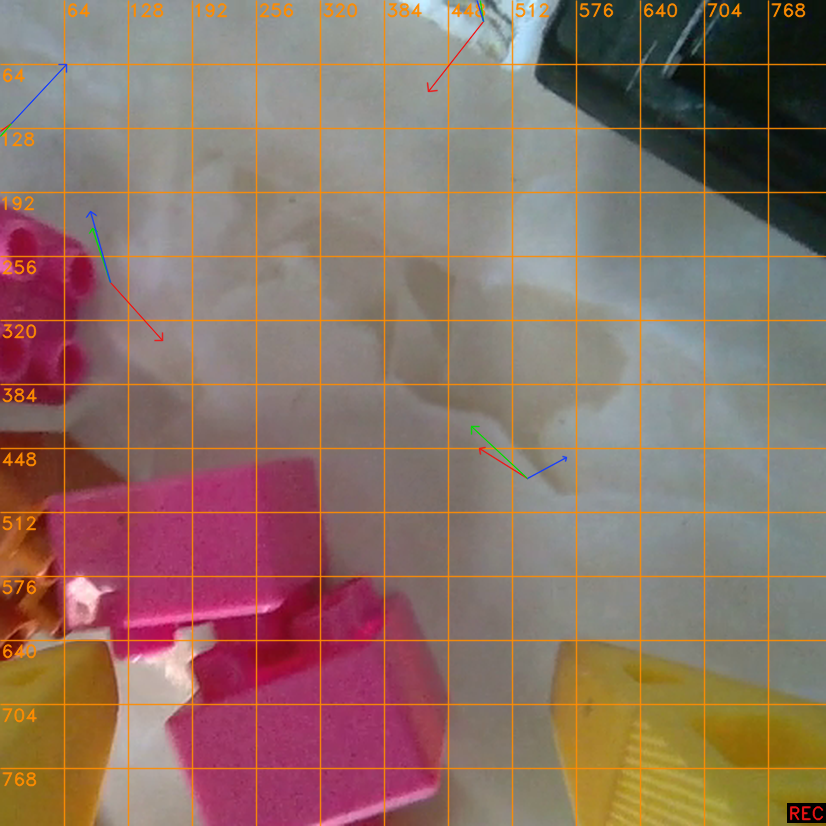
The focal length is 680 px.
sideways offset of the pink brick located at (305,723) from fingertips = 0.4 cm to the left
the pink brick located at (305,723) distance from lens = 8.5 cm
